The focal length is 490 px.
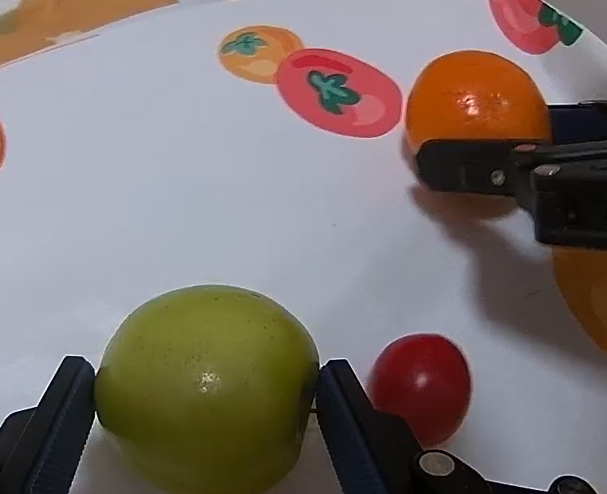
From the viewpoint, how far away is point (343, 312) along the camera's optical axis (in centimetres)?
16.6

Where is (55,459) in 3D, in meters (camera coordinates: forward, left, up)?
(0.077, 0.045, -0.040)

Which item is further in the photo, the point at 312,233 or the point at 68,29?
the point at 68,29

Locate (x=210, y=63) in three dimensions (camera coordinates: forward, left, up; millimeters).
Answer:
(222, 42, 89)

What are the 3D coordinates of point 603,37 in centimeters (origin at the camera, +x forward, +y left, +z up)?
(58.4, -46.4, 30.0)

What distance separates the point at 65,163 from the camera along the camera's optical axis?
0.177 m

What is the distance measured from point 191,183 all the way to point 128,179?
0.97 inches

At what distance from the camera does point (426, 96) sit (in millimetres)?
181

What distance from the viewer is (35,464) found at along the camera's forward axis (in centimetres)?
7.0

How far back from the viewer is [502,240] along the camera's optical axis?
19.5cm

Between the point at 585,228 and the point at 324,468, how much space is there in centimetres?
9.8

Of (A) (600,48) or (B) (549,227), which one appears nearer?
(B) (549,227)

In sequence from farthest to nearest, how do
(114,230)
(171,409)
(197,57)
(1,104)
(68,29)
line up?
1. (68,29)
2. (197,57)
3. (1,104)
4. (114,230)
5. (171,409)

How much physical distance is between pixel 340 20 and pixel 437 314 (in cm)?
17.7

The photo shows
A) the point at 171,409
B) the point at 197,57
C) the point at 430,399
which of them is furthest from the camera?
the point at 197,57

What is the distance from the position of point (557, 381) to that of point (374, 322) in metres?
0.078

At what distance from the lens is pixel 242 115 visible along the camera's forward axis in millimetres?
206

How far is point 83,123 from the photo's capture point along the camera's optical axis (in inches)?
7.50

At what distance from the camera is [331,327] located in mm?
162

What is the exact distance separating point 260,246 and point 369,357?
0.178ft

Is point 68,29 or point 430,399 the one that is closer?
point 430,399

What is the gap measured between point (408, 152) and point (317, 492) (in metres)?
0.143

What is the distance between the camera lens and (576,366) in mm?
170
